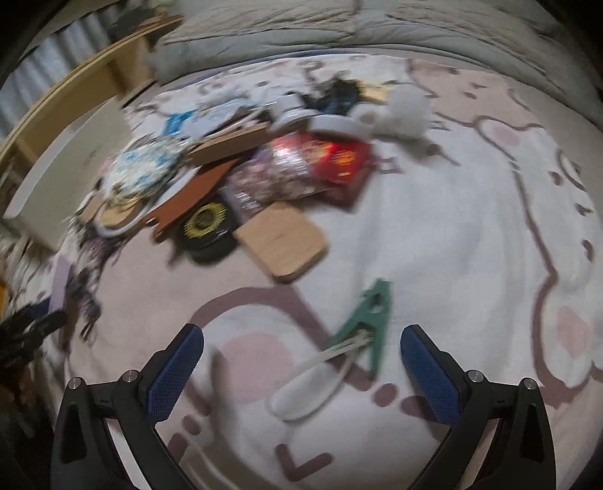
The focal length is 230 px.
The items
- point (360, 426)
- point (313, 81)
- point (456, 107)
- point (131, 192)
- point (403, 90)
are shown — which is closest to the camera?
point (360, 426)

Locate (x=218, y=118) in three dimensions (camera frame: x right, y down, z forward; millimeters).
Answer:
(-102, -171, 231)

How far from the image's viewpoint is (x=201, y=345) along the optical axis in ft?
0.35

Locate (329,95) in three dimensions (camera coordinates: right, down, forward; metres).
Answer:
(0.025, -0.158, 0.183)

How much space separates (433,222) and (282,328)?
0.12m

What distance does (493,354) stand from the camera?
3.56 inches

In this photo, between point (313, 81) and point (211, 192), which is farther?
point (313, 81)

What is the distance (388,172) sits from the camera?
0.552 feet

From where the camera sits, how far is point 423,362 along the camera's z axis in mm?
83

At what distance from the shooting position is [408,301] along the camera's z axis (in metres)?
0.12

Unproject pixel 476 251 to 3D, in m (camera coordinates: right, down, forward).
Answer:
(0.115, -0.005, 0.123)

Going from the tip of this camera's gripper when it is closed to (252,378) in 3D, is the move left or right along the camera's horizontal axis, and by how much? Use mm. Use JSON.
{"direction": "left", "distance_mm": 28}

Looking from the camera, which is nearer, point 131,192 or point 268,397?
point 268,397

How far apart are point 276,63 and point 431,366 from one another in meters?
0.48

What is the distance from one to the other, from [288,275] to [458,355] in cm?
10.7

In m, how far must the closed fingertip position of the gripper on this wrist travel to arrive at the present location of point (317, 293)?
0.02

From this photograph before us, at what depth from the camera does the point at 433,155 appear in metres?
0.17

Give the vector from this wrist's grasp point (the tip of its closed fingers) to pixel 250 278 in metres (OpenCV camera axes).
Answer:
(-0.034, -0.025, 0.013)

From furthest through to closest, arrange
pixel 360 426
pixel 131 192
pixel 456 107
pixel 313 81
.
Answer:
1. pixel 313 81
2. pixel 456 107
3. pixel 131 192
4. pixel 360 426

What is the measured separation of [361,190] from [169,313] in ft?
0.53

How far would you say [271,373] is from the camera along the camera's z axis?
0.11m

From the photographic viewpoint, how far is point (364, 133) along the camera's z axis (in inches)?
6.29

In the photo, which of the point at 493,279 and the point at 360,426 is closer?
the point at 360,426

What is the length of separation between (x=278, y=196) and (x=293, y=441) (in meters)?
0.15

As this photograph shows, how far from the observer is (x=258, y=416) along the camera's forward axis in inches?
3.94

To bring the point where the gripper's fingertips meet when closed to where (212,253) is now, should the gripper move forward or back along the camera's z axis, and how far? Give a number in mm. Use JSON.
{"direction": "forward", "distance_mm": 22}

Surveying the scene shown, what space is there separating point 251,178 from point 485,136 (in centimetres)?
26.0
